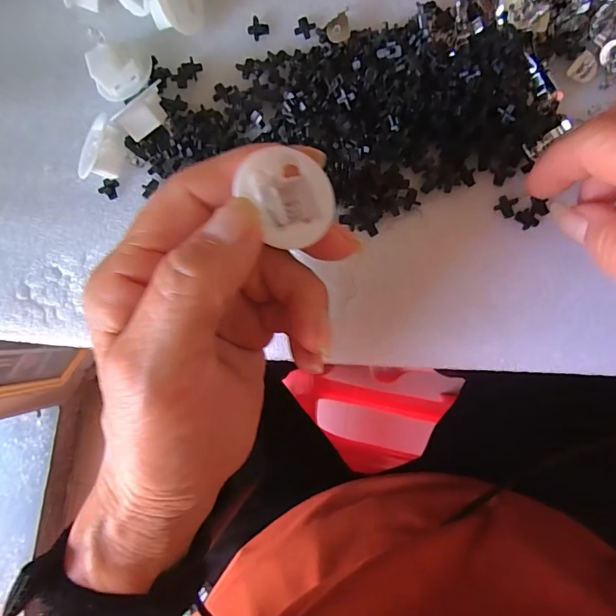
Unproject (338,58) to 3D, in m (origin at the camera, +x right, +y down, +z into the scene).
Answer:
(0.015, -0.121, 0.206)

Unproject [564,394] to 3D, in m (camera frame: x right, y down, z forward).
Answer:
(0.264, 0.090, 0.437)

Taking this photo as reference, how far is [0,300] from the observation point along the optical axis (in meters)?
0.23

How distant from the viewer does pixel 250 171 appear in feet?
0.43

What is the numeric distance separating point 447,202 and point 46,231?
208 millimetres

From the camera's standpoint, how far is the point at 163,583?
0.17 metres

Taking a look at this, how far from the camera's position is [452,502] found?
294 mm

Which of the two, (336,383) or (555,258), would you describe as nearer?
(555,258)

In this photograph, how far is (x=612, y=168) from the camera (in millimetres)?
144

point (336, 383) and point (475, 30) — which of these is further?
point (336, 383)

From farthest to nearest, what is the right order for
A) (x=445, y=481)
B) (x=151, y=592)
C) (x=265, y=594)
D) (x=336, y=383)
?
(x=336, y=383)
(x=445, y=481)
(x=265, y=594)
(x=151, y=592)

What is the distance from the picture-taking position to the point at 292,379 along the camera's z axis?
793 millimetres

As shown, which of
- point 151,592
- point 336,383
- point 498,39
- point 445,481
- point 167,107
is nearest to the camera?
point 151,592

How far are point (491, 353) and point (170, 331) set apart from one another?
0.504ft

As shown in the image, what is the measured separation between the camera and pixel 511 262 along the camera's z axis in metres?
0.20

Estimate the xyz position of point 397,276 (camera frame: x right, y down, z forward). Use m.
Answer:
(0.044, -0.016, 0.210)

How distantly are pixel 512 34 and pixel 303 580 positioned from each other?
1.048ft

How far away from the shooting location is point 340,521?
0.29 metres

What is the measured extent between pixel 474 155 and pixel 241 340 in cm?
14.1

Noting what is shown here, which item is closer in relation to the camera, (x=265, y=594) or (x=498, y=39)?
(x=498, y=39)

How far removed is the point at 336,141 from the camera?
0.667ft

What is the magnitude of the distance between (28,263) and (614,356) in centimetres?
29.5

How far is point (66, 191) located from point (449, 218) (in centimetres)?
19.9
